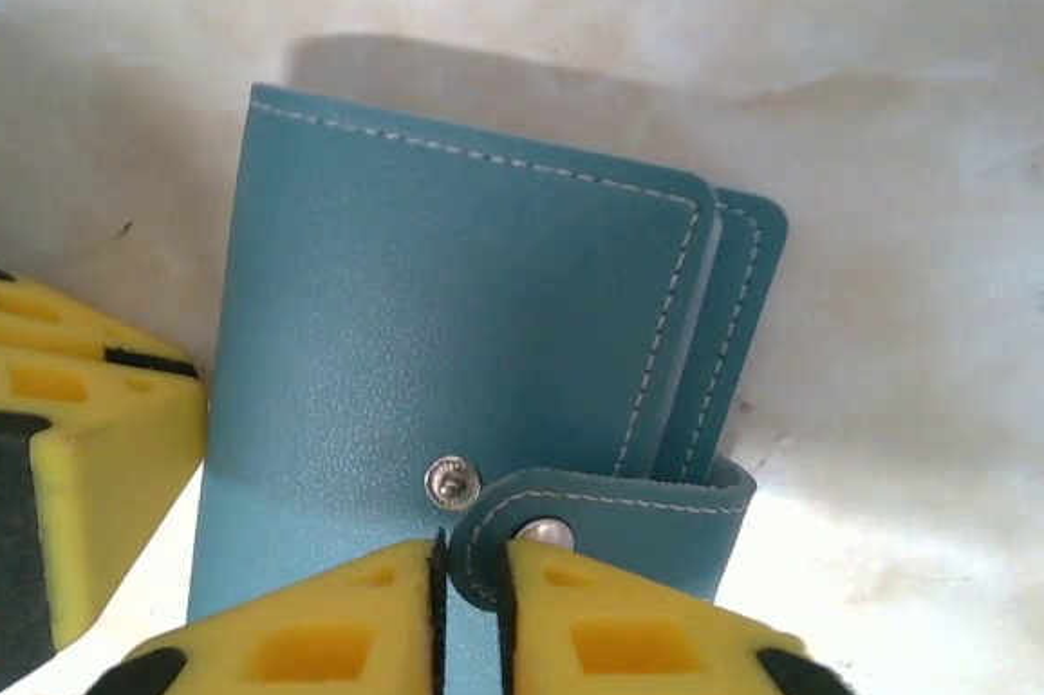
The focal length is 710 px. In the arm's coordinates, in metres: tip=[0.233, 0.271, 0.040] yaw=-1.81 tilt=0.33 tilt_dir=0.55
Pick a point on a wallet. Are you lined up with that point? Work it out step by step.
Wallet: pixel (486, 333)
Spot straight below the gripper: (472, 573)
Offset right in the picture ≈ -0.001 m
Offset up in the picture ≈ 0.030 m
Picture right, in the arm's axes = (cos(yaw), sin(yaw)) = (cos(-1.81), sin(-1.81)) = (-0.237, -0.972)
Picture up, in the arm's axes = (-sin(yaw), cos(yaw)) = (0.972, -0.237)
Move = offset right * picture right + offset up * picture up = -0.001 * (-0.237, -0.972) + 0.030 * (0.972, -0.237) = (0.029, -0.006) m
Target = tip + move = (0.233, 0.271) + (0.029, -0.006) = (0.262, 0.265) m
Length of the move = sqrt(0.029^2 + (-0.006)^2) = 0.030 m
Lined up (within 0.02 m)? 0.030 >= 0.02, so no
